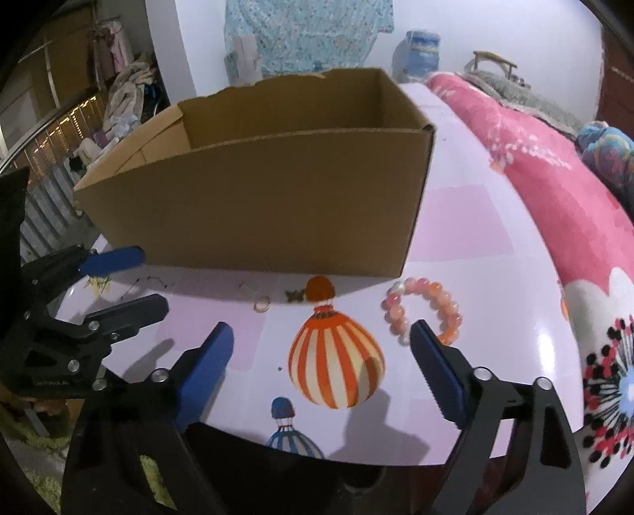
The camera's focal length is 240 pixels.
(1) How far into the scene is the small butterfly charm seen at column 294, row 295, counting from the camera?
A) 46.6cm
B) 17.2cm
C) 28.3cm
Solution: B)
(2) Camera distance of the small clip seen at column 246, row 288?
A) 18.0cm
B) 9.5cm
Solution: A)
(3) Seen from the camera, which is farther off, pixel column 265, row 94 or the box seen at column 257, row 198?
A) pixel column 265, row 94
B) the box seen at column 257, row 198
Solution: A)
